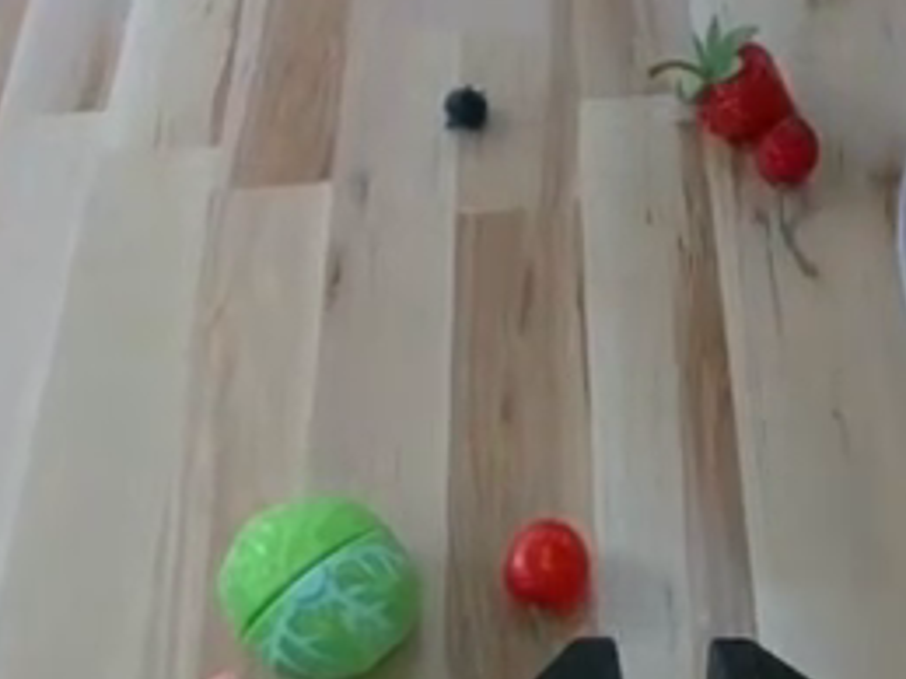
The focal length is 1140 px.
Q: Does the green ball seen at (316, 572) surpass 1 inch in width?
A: Yes
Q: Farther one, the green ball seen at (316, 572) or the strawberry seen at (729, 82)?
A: The strawberry
